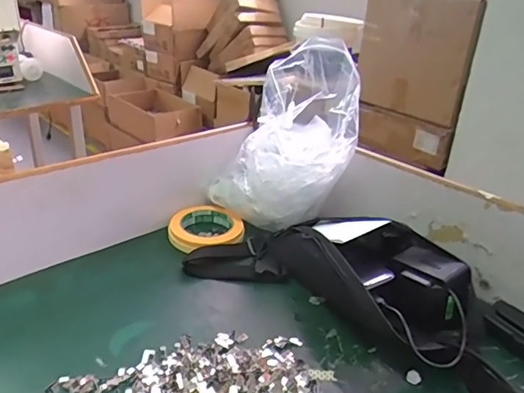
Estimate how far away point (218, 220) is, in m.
0.716
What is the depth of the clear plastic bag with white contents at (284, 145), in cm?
69.9
